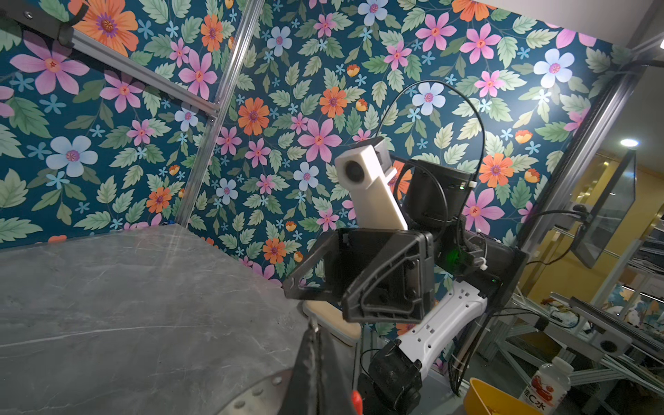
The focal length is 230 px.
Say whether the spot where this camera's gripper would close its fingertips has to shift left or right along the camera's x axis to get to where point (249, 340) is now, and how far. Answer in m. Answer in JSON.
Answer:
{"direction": "left", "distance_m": 0.148}

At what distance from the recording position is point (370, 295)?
0.178m

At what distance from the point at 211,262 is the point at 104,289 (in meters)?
0.263

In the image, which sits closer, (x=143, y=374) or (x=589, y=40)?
(x=143, y=374)

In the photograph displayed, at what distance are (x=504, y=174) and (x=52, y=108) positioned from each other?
3.424 ft

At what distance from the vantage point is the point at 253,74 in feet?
2.572

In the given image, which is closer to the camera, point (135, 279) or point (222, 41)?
point (135, 279)

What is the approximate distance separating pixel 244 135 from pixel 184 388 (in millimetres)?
674

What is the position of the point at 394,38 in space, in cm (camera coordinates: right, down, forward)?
(21.9, -46.1, 66.5)

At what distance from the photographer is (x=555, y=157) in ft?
1.994

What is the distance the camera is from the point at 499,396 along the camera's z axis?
1.984 feet

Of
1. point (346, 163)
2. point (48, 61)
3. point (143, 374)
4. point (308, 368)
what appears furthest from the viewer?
point (48, 61)

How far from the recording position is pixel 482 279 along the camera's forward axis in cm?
45.2

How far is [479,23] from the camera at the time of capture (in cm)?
61.9

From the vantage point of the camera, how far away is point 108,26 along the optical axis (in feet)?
1.518

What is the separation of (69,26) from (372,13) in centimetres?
68.5

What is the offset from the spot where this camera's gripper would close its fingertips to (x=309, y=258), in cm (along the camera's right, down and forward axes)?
(-0.8, -1.0, 11.5)

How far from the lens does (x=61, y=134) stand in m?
0.471

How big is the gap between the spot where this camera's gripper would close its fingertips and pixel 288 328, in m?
0.551

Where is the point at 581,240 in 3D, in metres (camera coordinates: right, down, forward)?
(0.530, 0.057, 0.466)

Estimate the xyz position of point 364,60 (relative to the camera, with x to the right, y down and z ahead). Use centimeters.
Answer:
(13.6, -41.7, 69.1)

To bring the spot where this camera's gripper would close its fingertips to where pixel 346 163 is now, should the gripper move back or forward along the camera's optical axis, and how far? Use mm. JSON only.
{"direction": "forward", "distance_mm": 112}

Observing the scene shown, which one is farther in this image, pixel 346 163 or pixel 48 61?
pixel 48 61

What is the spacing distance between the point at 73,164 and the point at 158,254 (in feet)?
0.857

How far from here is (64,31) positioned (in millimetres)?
385

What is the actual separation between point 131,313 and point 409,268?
51.7 centimetres

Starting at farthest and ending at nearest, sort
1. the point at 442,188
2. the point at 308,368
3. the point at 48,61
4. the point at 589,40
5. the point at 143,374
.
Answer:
the point at 589,40 > the point at 48,61 > the point at 143,374 > the point at 442,188 > the point at 308,368
